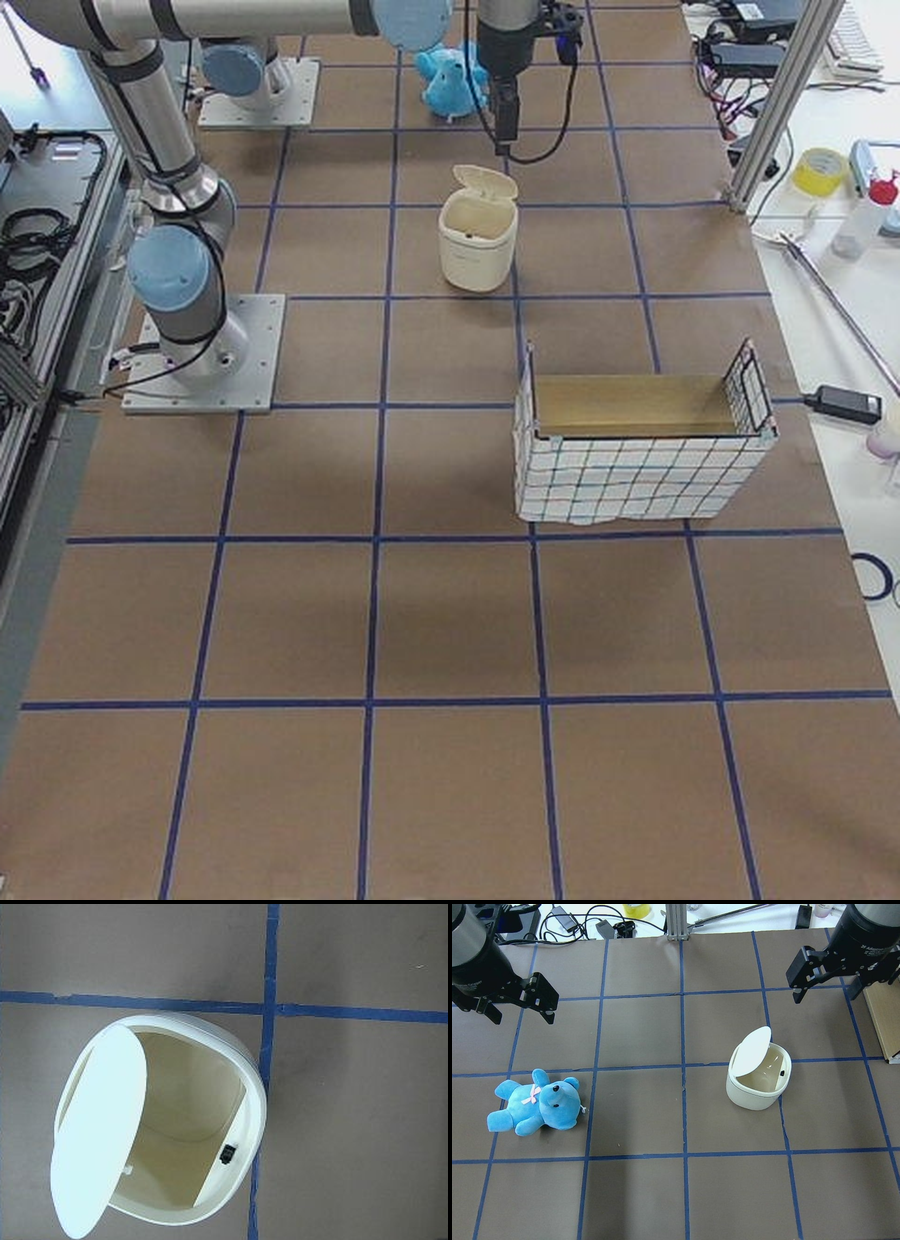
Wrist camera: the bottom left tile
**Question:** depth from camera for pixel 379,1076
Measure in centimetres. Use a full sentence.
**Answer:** The camera is separated from pixel 379,1076 by 48 centimetres.

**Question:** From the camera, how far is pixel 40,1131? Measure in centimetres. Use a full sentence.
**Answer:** Along the camera's viewing axis, pixel 40,1131 is 50 centimetres out.

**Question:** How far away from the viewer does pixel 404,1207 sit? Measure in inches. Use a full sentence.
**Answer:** The estimated depth of pixel 404,1207 from the camera is 20 inches.

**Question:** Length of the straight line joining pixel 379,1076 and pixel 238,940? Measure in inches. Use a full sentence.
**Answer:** distance from pixel 379,1076 to pixel 238,940 is roughly 7 inches

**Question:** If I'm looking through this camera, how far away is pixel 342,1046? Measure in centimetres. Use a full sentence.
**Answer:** Pixel 342,1046 is at a depth of 47 centimetres.

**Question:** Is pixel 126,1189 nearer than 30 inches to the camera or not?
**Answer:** Yep.

